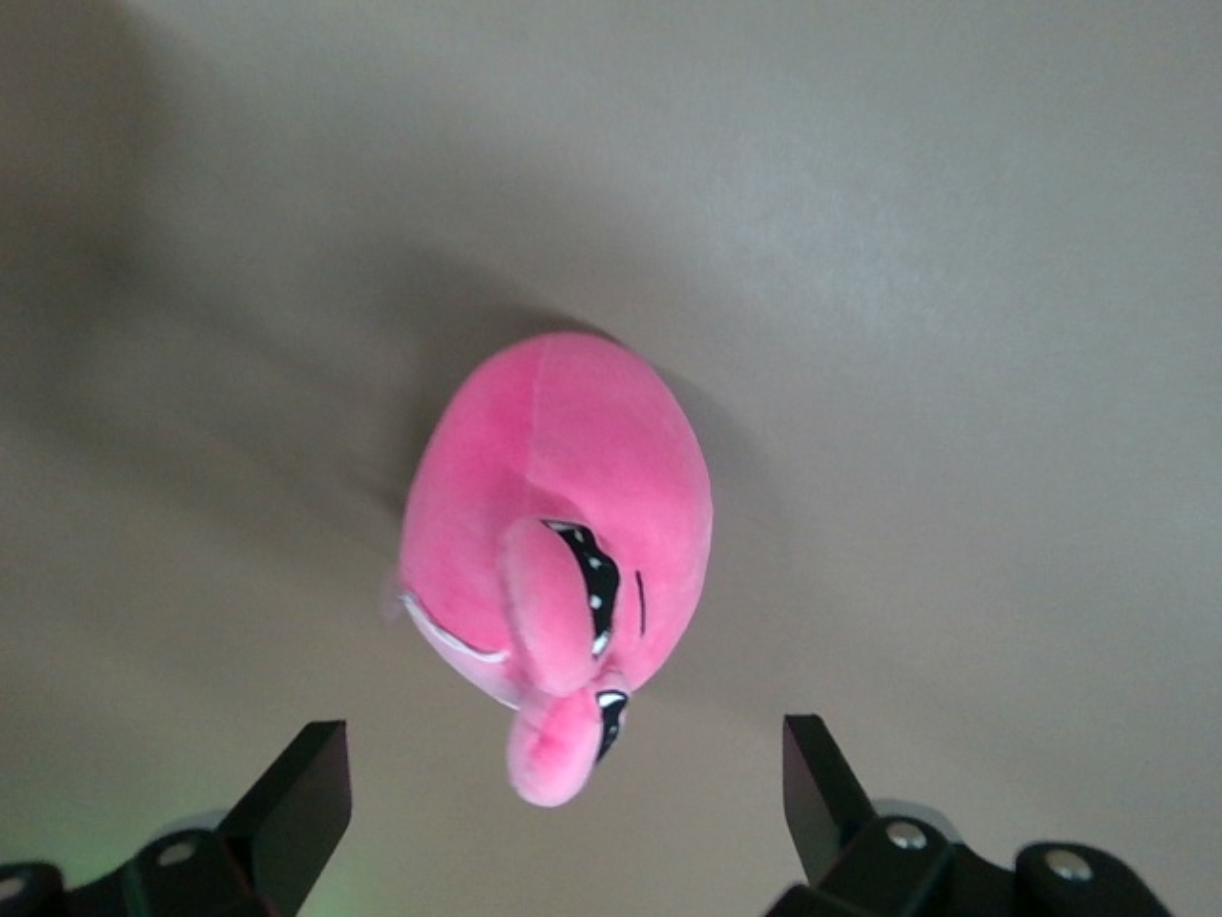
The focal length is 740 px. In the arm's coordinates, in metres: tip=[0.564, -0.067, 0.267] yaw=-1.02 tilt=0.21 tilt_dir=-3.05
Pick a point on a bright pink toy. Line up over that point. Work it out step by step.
Bright pink toy: pixel (558, 524)
Spot straight below the gripper: (618, 504)
Error right in the image ≈ -0.020 m
Error up in the image ≈ 0.004 m
Image right, in the arm's axes = (cos(yaw), sin(yaw)) = (cos(-1.02), sin(-1.02)) = (0.523, -0.852)
Image up, in the arm's axes = (-sin(yaw), cos(yaw)) = (0.852, 0.523)
Move = error right * image right + error up * image up = -0.020 * (0.523, -0.852) + 0.004 * (0.852, 0.523) = (-0.007, 0.019) m
Target = tip + move = (0.564, -0.067) + (-0.007, 0.019) = (0.557, -0.048) m
Length of the move = sqrt((-0.007)^2 + 0.019^2) = 0.02025 m
Lined up before the move (within 0.02 m)? 0.02025 >= 0.02, so no
